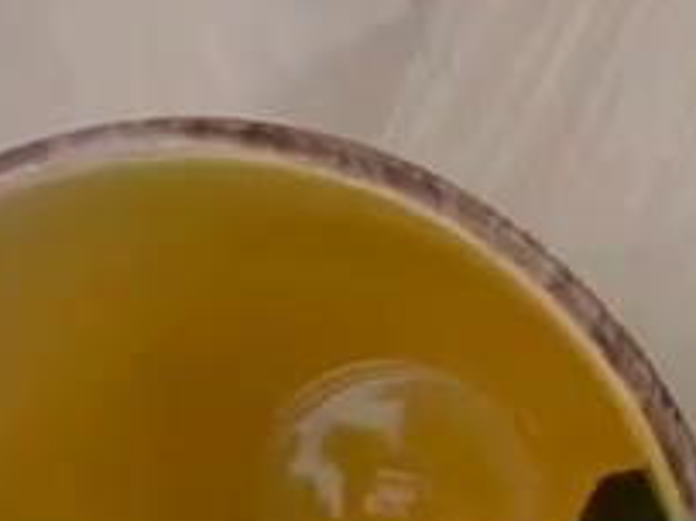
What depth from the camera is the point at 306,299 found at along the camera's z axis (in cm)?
13.1

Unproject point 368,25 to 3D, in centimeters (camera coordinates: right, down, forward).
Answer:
(0.7, -6.0, 29.1)

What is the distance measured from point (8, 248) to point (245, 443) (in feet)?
0.159

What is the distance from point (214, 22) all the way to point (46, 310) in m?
0.202

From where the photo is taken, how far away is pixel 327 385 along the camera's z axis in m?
0.147

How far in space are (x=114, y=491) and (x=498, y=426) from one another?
1.86 inches

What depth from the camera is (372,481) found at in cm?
15.1

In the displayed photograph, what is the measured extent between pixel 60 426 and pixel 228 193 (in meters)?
0.042

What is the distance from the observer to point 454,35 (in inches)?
8.81

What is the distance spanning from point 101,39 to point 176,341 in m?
0.209

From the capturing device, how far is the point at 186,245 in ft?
0.386

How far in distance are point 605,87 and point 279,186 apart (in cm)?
12.3

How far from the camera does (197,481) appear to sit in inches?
5.80

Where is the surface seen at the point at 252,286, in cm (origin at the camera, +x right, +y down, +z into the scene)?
(-1.0, 0.3, 12.7)

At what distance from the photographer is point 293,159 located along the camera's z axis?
0.316 feet

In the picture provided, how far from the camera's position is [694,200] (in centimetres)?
19.7

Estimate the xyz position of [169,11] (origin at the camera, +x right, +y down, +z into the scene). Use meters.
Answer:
(-0.046, -0.066, 0.318)

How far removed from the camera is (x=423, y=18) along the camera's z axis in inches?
11.23
